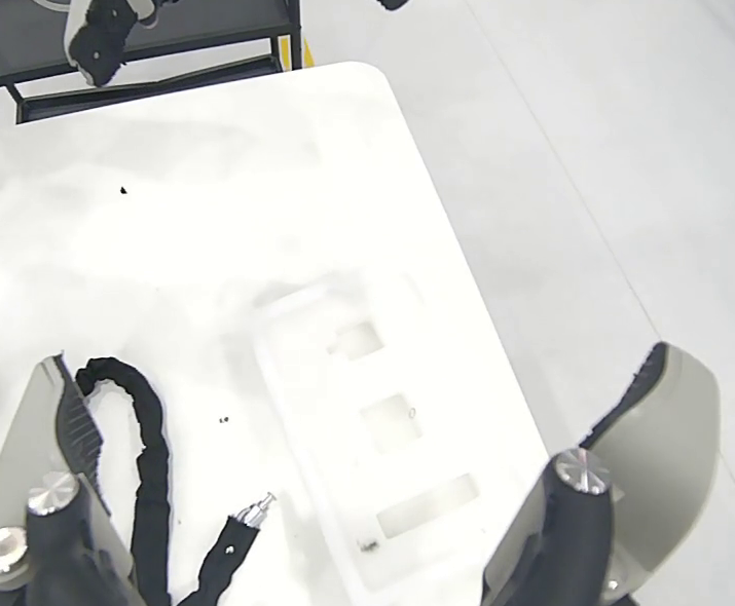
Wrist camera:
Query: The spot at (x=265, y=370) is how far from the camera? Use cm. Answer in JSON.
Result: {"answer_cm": 47.6}
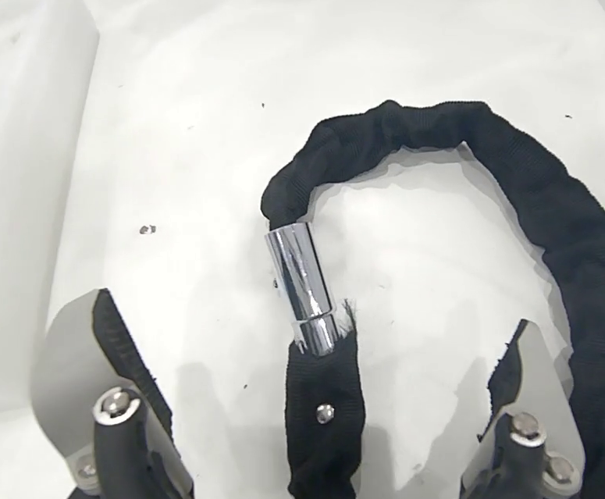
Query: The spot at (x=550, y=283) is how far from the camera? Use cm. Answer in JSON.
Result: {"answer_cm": 15.2}
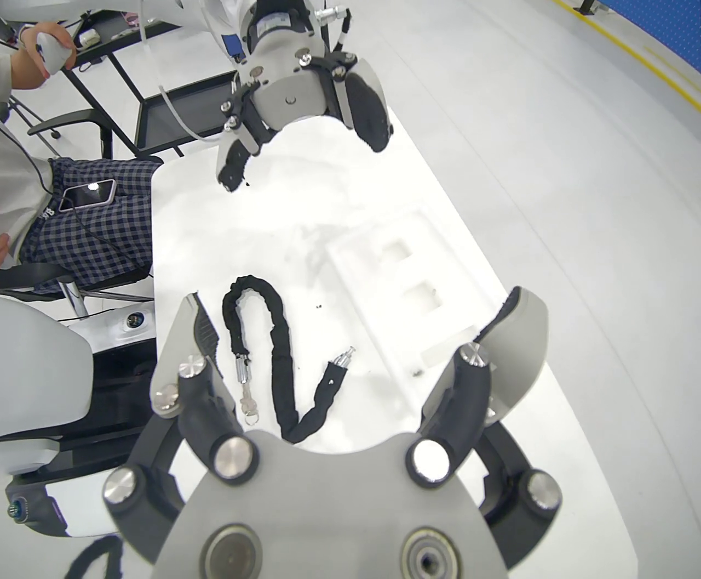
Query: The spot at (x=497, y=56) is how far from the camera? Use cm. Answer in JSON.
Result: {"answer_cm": 162.7}
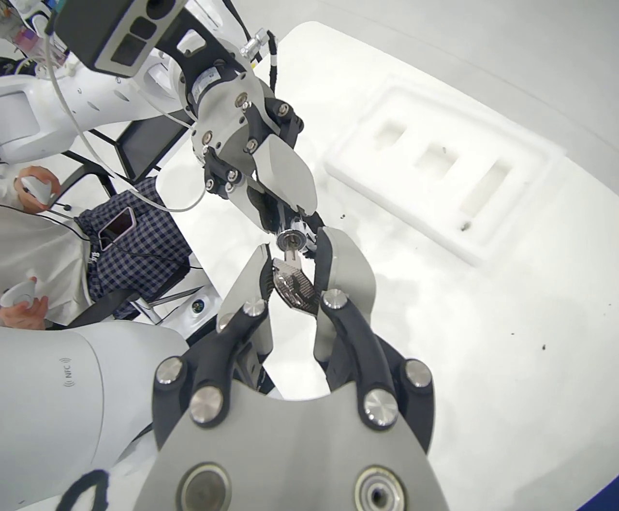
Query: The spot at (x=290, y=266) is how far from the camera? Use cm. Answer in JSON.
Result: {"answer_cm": 12.2}
